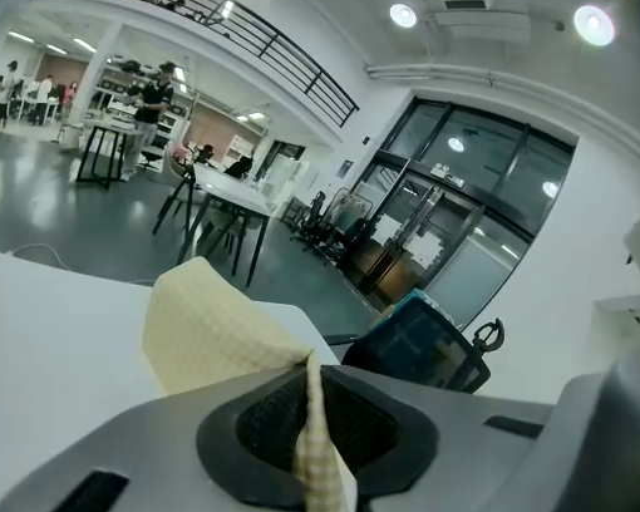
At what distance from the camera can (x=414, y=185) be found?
3454mm

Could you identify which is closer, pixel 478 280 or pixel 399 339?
pixel 399 339

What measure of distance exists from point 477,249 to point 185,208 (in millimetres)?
4456

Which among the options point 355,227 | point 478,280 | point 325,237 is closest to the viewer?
point 478,280

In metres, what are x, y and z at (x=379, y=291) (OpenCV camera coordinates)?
(1.128, 0.665, 3.468)

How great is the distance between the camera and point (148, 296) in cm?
30.0

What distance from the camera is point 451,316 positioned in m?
2.57

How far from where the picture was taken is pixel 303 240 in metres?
4.33

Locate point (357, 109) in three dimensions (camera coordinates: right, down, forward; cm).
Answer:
(102.0, -397.3, 449.6)

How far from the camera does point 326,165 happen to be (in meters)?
4.79

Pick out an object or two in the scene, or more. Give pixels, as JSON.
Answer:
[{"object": "pants", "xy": [206, 324]}]

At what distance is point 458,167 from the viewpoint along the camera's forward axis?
3.01m

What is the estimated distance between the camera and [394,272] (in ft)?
11.01

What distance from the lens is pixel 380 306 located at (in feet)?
10.94

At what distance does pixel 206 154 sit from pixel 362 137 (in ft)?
12.11

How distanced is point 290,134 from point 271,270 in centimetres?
509.2

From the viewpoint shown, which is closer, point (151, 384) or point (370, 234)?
point (151, 384)

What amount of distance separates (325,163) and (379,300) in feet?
12.14
